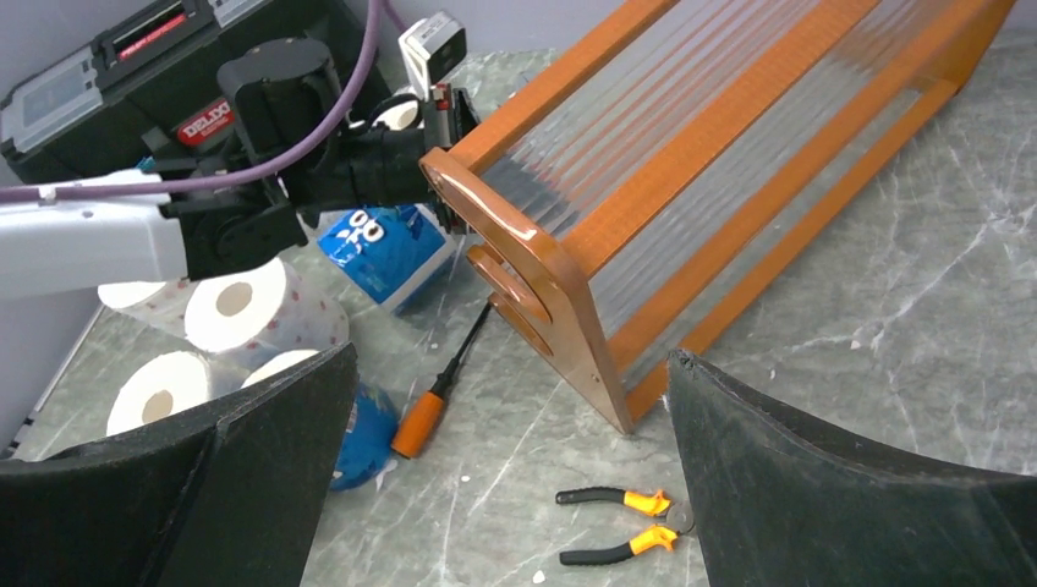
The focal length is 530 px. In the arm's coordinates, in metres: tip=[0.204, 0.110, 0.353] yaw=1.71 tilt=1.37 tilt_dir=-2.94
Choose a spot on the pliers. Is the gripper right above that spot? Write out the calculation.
Pliers: pixel (657, 506)
Spot straight below the gripper: (635, 501)
Gap right in the image ≈ 0.017 m
Gap up in the image ≈ -0.003 m
Image right, in the arm's axes = (cos(yaw), sin(yaw)) = (cos(1.71), sin(1.71)) = (-0.139, 0.990)
Image up, in the arm's axes = (-sin(yaw), cos(yaw)) = (-0.990, -0.139)
Move = gap right * image right + gap up * image up = 0.017 * (-0.139, 0.990) + (-0.003) * (-0.990, -0.139) = (0.001, 0.017) m
New position = tip + move = (0.204, 0.110) + (0.001, 0.017) = (0.205, 0.127) m
Distance to move = sqrt(0.001^2 + 0.017^2) = 0.017 m
Lined up (within 0.02 m)? 0.017 < 0.02, so yes
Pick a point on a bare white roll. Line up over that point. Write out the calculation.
Bare white roll: pixel (261, 314)
Spot straight below the gripper: (635, 501)
Gap right in the image ≈ -0.320 m
Gap up in the image ≈ 0.160 m
Image right, in the arm's axes = (cos(yaw), sin(yaw)) = (cos(1.71), sin(1.71)) = (-0.139, 0.990)
Image up, in the arm's axes = (-sin(yaw), cos(yaw)) = (-0.990, -0.139)
Move = gap right * image right + gap up * image up = -0.320 * (-0.139, 0.990) + 0.160 * (-0.990, -0.139) = (-0.114, -0.339) m
New position = tip + move = (0.204, 0.110) + (-0.114, -0.339) = (0.090, -0.229) m
Distance to move = sqrt((-0.114)^2 + (-0.339)^2) = 0.358 m
Lined up before the move (within 0.02 m)? 0.358 >= 0.02, so no
